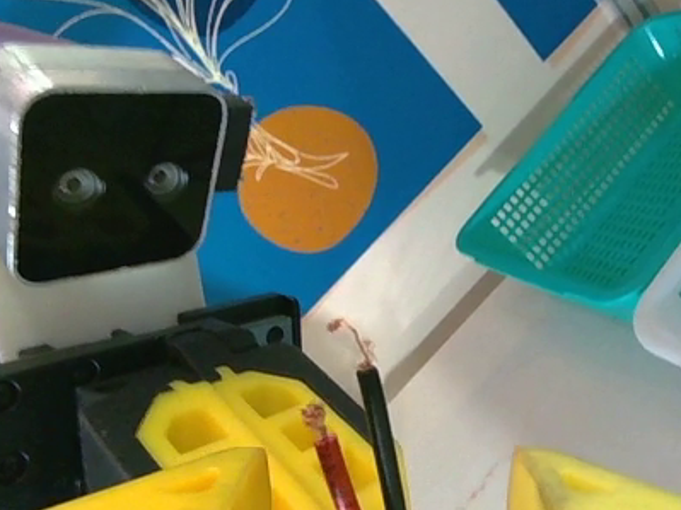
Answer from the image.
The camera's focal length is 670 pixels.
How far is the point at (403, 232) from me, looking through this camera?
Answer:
Looks like 79.1 centimeters.
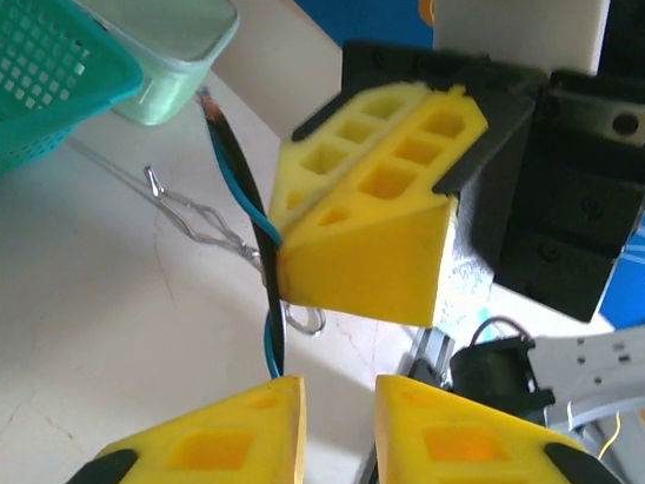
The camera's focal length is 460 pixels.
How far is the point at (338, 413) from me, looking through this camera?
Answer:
Looks like 42.6 centimeters.
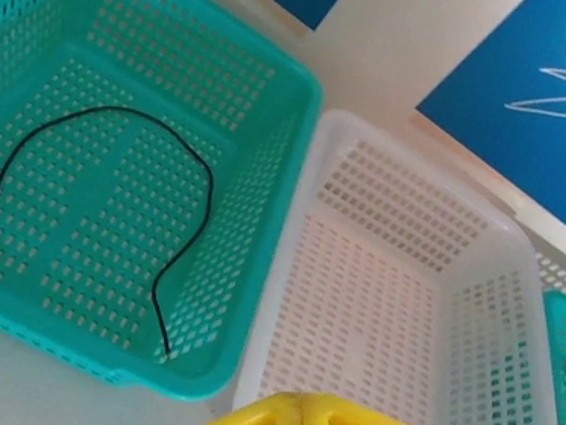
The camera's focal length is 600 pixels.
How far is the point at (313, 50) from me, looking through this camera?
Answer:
Looks like 58.0 centimeters.
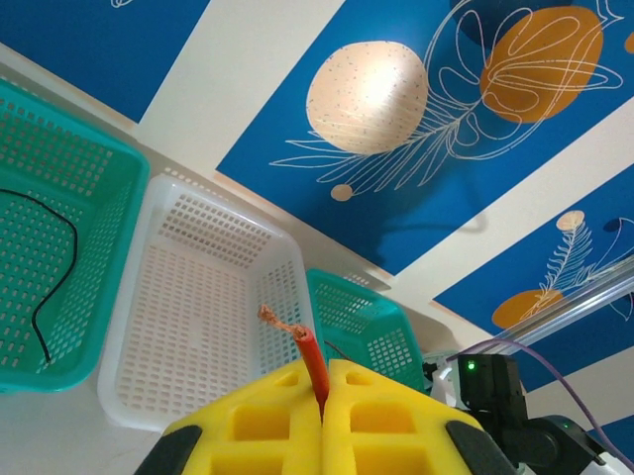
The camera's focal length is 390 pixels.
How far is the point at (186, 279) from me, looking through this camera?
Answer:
Looks like 59.1 centimeters.
